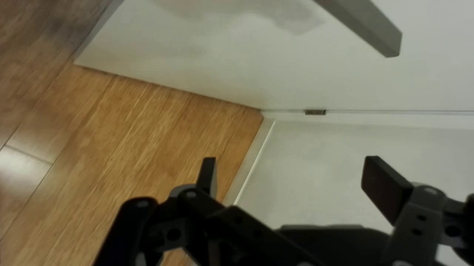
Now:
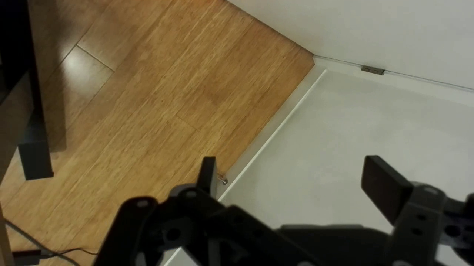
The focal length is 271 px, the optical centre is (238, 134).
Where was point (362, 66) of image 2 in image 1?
[305, 111]
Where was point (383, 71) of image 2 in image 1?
[324, 111]
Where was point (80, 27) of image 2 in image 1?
[9, 126]
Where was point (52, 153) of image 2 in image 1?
out of view
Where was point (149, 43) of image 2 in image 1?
[89, 128]
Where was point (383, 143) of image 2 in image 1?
[344, 178]
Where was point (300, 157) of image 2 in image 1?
[271, 212]
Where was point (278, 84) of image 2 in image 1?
[233, 143]
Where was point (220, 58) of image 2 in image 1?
[168, 129]
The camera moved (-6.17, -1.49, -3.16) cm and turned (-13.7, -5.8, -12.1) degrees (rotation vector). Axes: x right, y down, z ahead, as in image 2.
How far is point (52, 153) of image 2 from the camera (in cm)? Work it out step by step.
Match in image 1: out of view, so can't triangulate
Depth by eye ≈ 96.9 cm
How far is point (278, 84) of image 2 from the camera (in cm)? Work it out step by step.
Match in image 1: (233, 143)
Lens distortion: small
Corrected for the turn = (233, 143) rotated by (13.7, 5.8, 12.1) degrees = (266, 79)
Shift in x = 266 - 278 = -12 px
Pixels from centre = 266 - 238 = 28 px
Depth = (focal length · move right - pixels from centre · move ahead) / shift = (271 · (-6.17) - 28 · (-3.16)) / (-12) = (-1672.07 - (-88.48)) / (-12) = -1583.59 / (-12) = 132.0 cm
